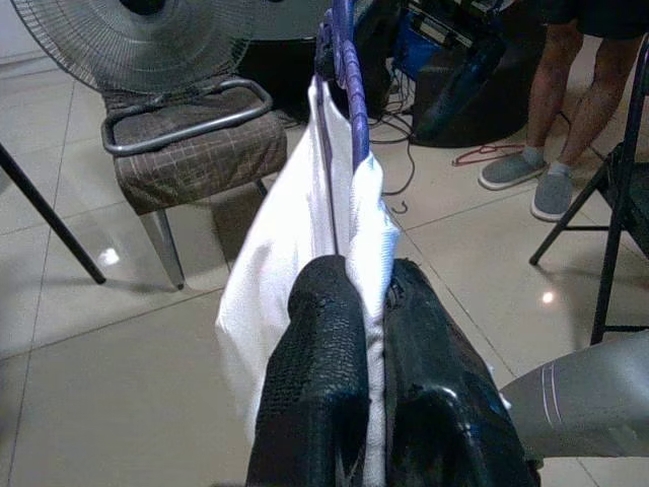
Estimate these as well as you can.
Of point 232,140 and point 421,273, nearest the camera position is point 421,273.
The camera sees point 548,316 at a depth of 1.07m.
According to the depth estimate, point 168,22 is 0.85m from the camera.
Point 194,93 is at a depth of 1.12m.
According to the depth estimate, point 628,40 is 1.04m from the camera.
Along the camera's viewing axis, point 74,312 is 1.13m out.
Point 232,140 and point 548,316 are 0.92m apart.
